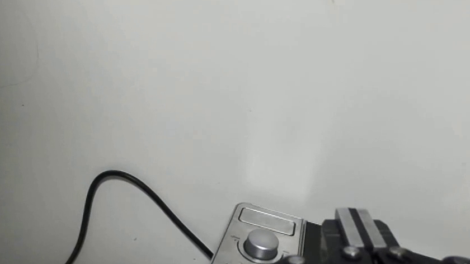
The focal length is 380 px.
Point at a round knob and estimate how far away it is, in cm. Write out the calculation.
Location: (261, 244)
Edge pixels: (244, 241), (277, 248)
Size in the image = √((277 − 244)² + (248 − 241)²) = 34 px
True size ≈ 3.1 cm
Distance from the camera = focal length × true size ÷ size in the image = 380 × 3.1 ÷ 34 = 34.6 cm
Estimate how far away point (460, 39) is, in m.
0.34
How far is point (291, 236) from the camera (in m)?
0.40
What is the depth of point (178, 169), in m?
0.44
